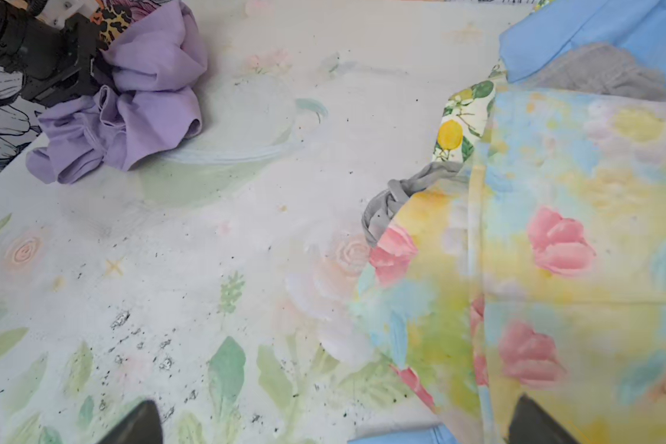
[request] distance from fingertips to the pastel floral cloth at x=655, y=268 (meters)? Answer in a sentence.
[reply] From the fingertips, the distance to the pastel floral cloth at x=655, y=268 comes to 0.175 meters.
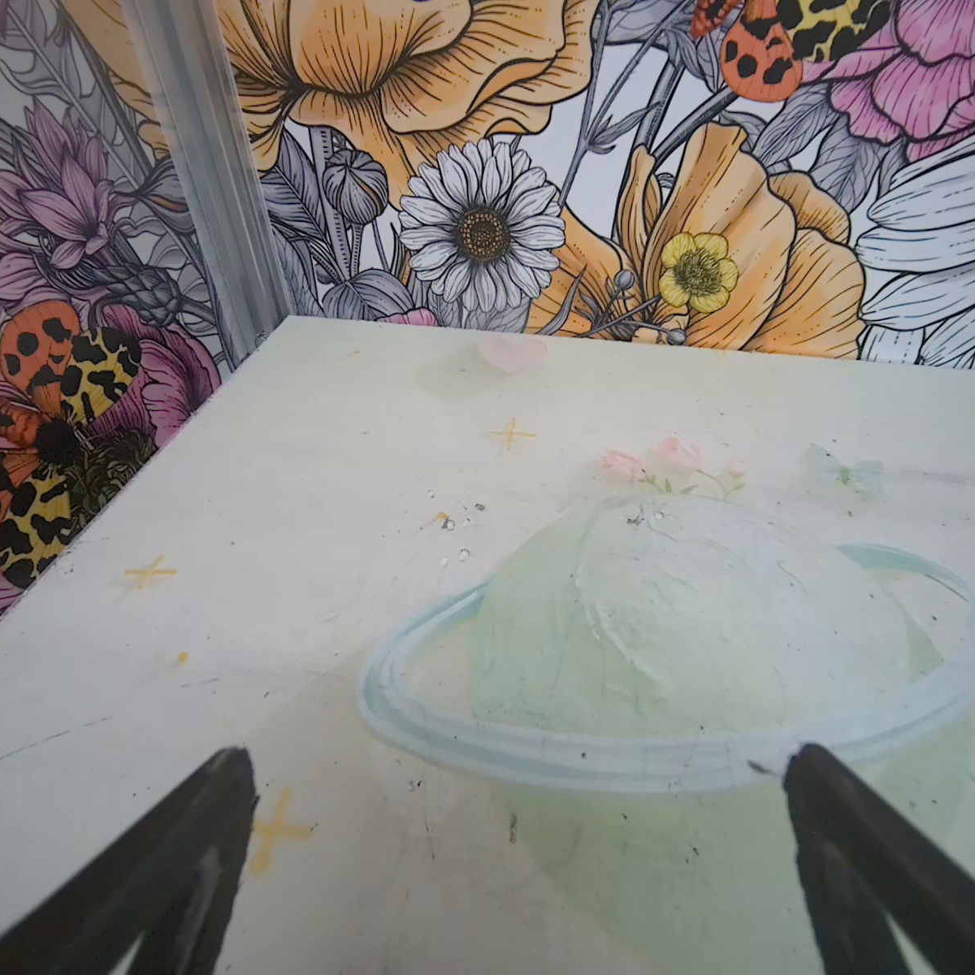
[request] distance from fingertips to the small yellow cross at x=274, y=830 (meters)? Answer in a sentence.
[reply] From the fingertips, the distance to the small yellow cross at x=274, y=830 comes to 0.132 meters.
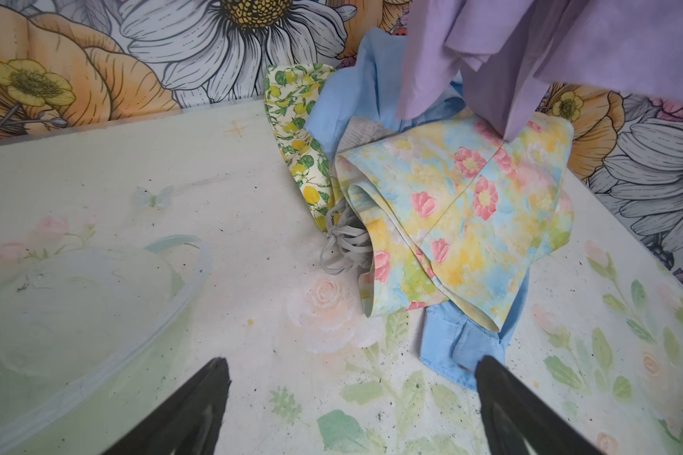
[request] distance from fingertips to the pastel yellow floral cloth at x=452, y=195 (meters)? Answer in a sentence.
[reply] From the fingertips, the distance to the pastel yellow floral cloth at x=452, y=195 comes to 0.282 meters.
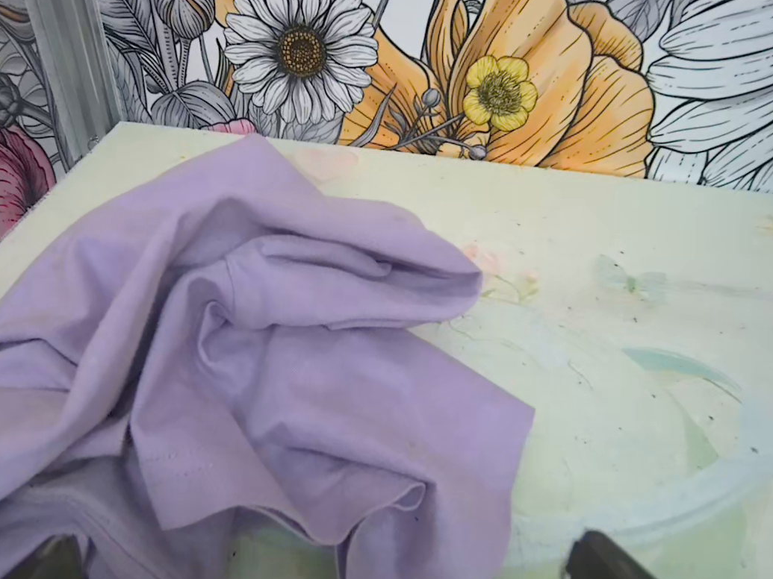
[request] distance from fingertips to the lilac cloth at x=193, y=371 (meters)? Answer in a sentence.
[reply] From the fingertips, the distance to the lilac cloth comes to 0.112 meters.
